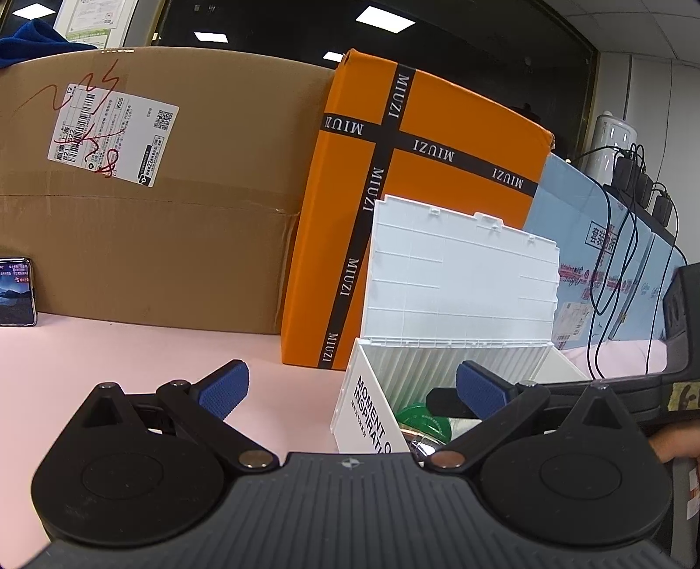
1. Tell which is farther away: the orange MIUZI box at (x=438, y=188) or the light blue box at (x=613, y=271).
The more distant is the light blue box.
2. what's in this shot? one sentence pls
A black gripper faces a pink-covered table holding an open white storage box, with a phone at the left edge and large brown, orange and light blue boxes behind.
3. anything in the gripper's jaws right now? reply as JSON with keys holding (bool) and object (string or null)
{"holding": false, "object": null}
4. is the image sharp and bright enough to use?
Yes, it's evenly lit indoors and mostly sharp.
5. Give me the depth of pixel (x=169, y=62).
Somewhere near 201 mm.
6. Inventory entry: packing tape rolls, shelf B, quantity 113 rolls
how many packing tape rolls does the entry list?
It lists 113 rolls.
